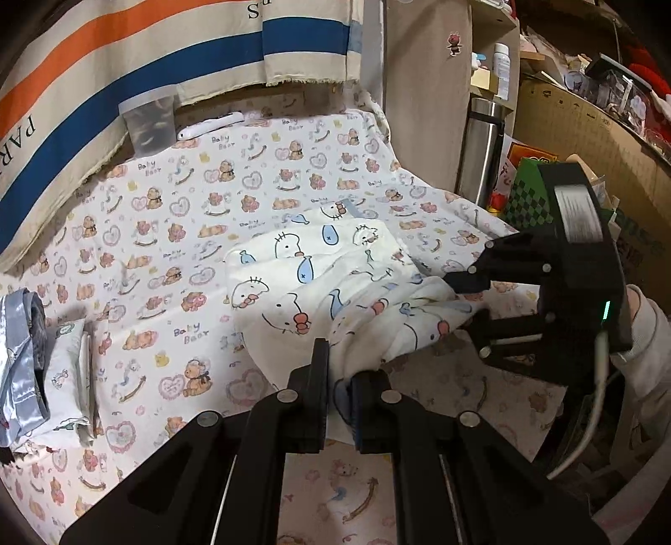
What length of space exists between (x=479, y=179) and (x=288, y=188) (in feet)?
1.132

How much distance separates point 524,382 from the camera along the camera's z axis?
0.597 ft

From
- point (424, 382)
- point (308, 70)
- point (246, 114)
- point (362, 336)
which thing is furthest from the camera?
point (246, 114)

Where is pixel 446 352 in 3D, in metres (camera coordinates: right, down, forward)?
(0.103, 0.066, 0.213)

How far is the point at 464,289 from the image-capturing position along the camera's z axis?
0.620 ft

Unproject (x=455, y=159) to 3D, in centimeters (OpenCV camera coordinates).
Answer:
(22.2, -22.2, 39.7)

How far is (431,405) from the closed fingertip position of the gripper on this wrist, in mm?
113

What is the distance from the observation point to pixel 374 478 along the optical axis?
0.138m

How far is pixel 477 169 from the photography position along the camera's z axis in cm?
37.7

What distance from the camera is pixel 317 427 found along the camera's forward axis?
0.069 m

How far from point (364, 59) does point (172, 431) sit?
0.724 meters

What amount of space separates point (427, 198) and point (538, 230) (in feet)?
0.974

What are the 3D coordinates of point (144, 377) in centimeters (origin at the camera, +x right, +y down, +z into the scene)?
(-17.7, 9.2, 18.0)

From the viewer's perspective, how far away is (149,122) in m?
0.264

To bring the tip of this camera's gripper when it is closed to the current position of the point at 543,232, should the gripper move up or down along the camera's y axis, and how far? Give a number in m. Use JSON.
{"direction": "up", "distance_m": 0.072}

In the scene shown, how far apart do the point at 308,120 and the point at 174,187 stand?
26.9 cm

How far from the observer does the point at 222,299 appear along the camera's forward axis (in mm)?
260

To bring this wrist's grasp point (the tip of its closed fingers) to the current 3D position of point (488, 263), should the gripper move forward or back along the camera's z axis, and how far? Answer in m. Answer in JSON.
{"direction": "forward", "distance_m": 0.045}

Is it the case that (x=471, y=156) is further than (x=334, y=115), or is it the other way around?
(x=334, y=115)

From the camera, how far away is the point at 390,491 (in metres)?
0.130

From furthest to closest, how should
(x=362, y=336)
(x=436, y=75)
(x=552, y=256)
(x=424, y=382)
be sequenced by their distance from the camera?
(x=436, y=75) → (x=424, y=382) → (x=552, y=256) → (x=362, y=336)

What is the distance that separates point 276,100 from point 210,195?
282mm

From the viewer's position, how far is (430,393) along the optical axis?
0.610 ft

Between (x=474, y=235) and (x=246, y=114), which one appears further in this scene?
(x=246, y=114)

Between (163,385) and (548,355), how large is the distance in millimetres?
298

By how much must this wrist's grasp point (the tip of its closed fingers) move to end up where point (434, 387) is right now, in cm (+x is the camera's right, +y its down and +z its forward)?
(8.4, 5.5, 5.9)

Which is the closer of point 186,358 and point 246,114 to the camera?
point 186,358
